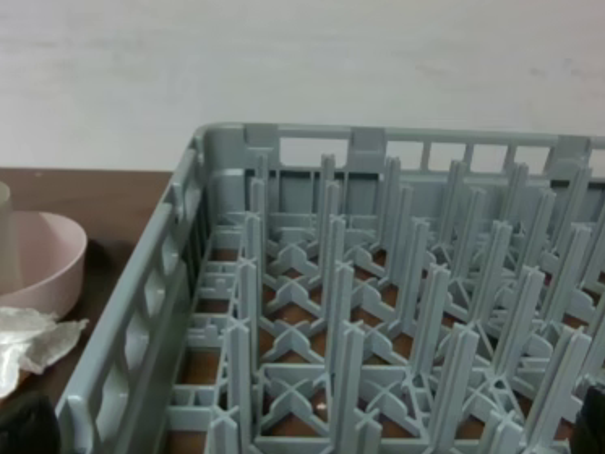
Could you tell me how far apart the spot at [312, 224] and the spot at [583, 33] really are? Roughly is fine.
35 cm
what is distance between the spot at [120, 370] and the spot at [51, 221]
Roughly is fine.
21 cm
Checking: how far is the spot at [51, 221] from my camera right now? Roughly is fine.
40 cm
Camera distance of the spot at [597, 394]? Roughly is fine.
9 cm
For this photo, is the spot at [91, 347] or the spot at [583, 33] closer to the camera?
the spot at [91, 347]
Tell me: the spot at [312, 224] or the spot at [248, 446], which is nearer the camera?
the spot at [248, 446]
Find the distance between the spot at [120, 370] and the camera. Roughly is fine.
23 cm
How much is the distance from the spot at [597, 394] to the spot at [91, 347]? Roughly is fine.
18 cm
